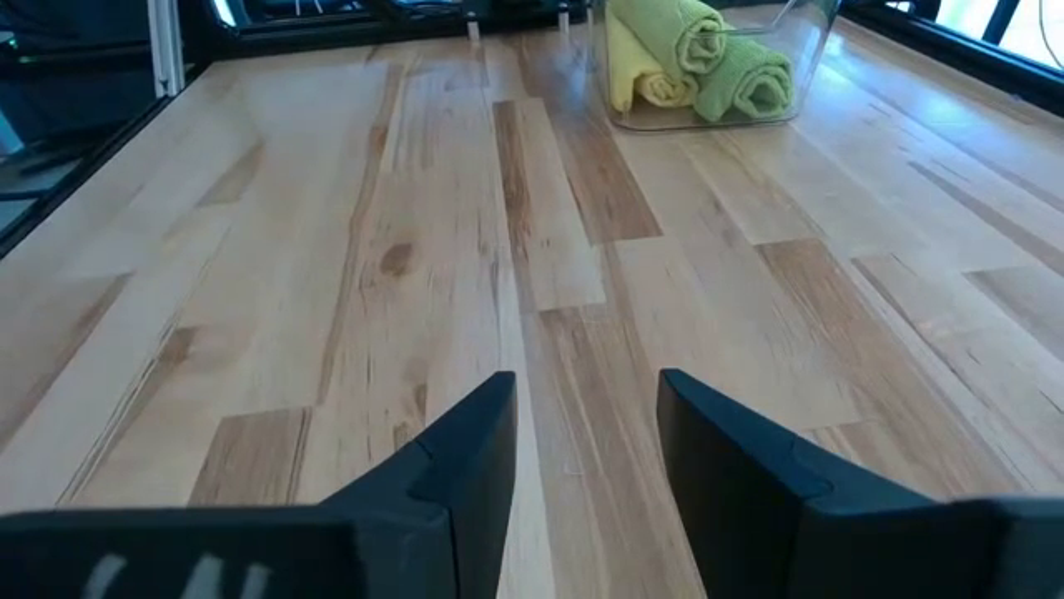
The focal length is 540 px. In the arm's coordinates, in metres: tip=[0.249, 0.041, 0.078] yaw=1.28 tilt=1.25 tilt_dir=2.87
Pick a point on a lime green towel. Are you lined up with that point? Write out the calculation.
Lime green towel: at (674, 25)
Going straight down, the gripper lands at: (591, 592)
Gap right in the picture ≈ 0.092 m
Gap up in the picture ≈ 0.368 m
Picture right, in the arm's axes = (cos(yaw), sin(yaw)) = (cos(1.28), sin(1.28)) = (0.287, 0.958)
Picture up, in the arm's axes = (-sin(yaw), cos(yaw)) = (-0.958, 0.287)
Move = gap right × picture right + gap up × picture up = 0.092 × (0.287, 0.958) + 0.368 × (-0.958, 0.287) = (-0.326, 0.194) m
Goal = tip + move = (0.249, 0.041) + (-0.326, 0.194) = (-0.077, 0.235) m
Length of the move = √((-0.326)² + 0.194²) = 0.379 m
Lined up (within 0.02 m)? 0.379 ≥ 0.02, so no
